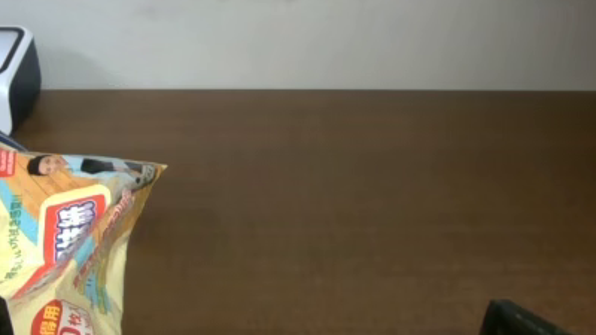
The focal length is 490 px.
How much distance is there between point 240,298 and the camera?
325mm

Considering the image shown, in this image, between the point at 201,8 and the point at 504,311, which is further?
the point at 201,8

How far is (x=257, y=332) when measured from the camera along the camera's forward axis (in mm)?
303

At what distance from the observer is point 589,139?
1.879 ft

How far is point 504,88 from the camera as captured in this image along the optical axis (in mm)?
684

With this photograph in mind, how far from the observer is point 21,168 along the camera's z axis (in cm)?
33.0

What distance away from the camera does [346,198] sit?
435 millimetres

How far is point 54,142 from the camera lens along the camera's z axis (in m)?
0.477

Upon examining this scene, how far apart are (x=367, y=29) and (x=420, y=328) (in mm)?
403

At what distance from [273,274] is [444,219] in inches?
6.34

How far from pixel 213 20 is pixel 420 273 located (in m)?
0.386

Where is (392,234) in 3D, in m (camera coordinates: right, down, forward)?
(0.074, 0.053, 0.397)

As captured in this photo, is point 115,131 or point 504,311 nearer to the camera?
point 504,311

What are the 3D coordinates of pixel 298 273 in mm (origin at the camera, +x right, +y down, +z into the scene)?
(0, 75, 351)

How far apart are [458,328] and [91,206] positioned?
0.251 metres

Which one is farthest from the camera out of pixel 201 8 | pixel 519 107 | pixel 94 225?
pixel 519 107

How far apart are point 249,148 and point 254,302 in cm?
20.8

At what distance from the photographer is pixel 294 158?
0.486m

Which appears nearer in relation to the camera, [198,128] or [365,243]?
[365,243]

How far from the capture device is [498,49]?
654 millimetres

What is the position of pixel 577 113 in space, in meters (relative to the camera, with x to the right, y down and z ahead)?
(0.342, -0.067, 0.633)

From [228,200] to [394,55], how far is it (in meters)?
0.335

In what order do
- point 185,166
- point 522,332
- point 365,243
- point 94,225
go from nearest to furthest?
point 522,332
point 94,225
point 365,243
point 185,166
